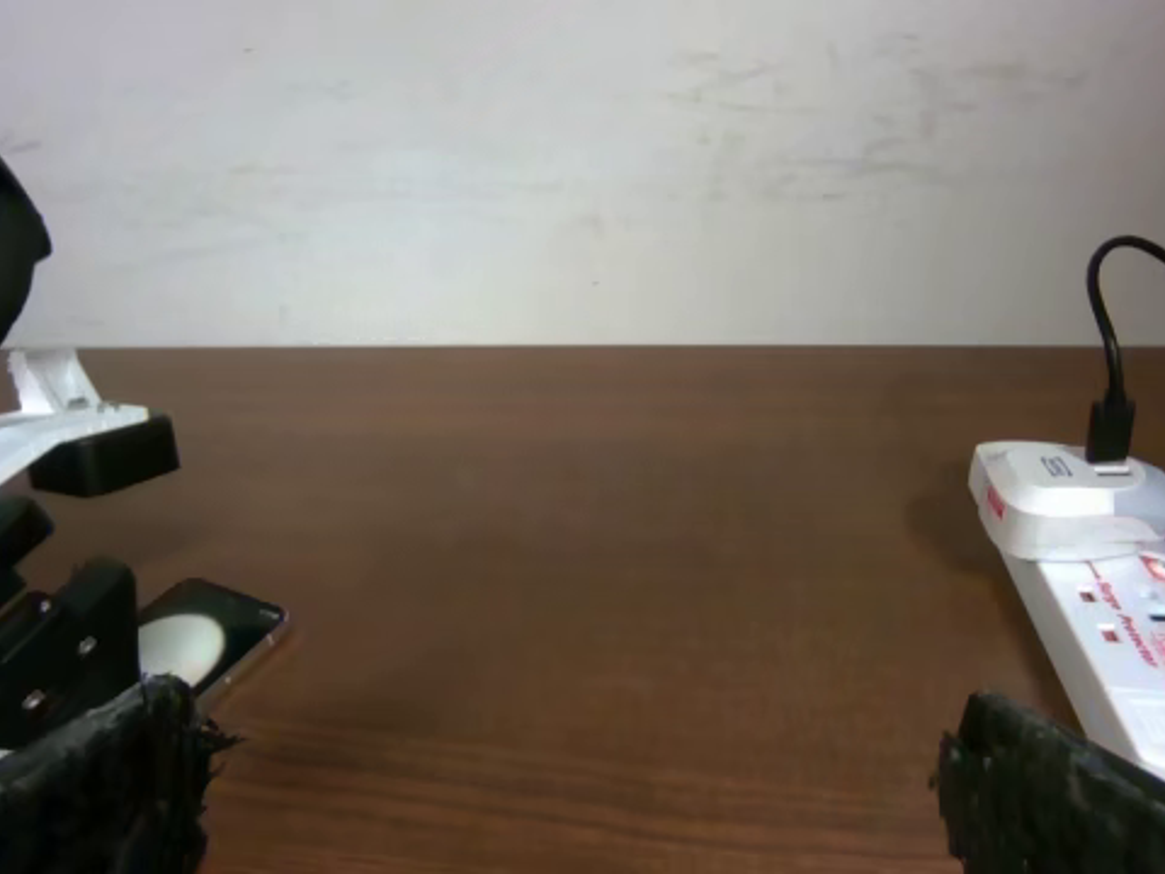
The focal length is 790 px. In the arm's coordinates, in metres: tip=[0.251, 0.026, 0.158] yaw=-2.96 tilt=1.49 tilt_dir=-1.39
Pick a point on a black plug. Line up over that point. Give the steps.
Black plug: pixel (1110, 428)
Where the gripper would land: below the image
Error right in the image ≈ 0.216 m
Error up in the image ≈ 0.227 m
Image right, in the arm's axes = (cos(yaw), sin(yaw)) = (cos(-2.96), sin(-2.96)) = (-0.984, -0.181)
Image up, in the arm's axes = (-sin(yaw), cos(yaw)) = (0.181, -0.984)
Move = error right × image right + error up × image up = 0.216 × (-0.984, -0.181) + 0.227 × (0.181, -0.984) = (-0.171, -0.262) m
New position = tip + move = (0.251, 0.026) + (-0.171, -0.262) = (0.080, -0.236) m
Distance to move = √((-0.171)² + (-0.262)²) = 0.313 m
Already lined up (within 0.02 m)? 0.313 ≥ 0.02, so no
